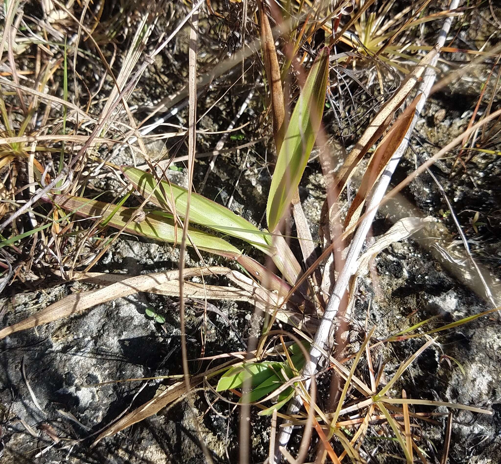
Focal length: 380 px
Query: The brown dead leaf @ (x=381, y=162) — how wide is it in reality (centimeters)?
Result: 0.9cm.
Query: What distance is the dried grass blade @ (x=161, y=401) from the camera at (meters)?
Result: 0.183m.
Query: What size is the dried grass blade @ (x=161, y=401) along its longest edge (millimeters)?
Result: 88mm.
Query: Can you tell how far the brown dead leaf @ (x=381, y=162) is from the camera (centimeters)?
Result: 19.5cm.
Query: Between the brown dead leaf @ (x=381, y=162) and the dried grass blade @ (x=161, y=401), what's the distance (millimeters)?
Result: 163mm.
